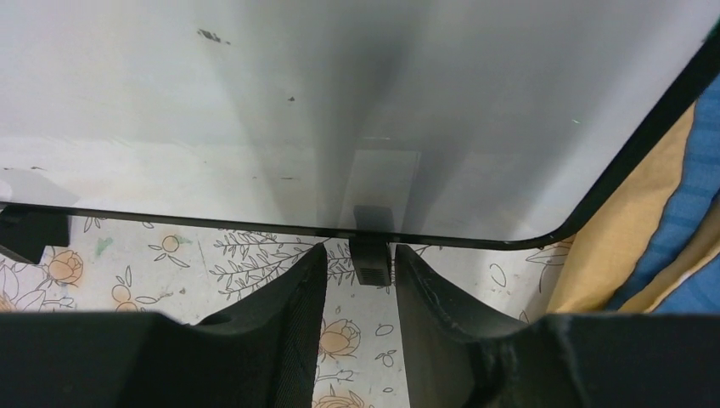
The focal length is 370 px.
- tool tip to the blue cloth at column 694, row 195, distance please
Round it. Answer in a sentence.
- Measured at the fingertips, my distance to the blue cloth at column 694, row 195 is 12cm.
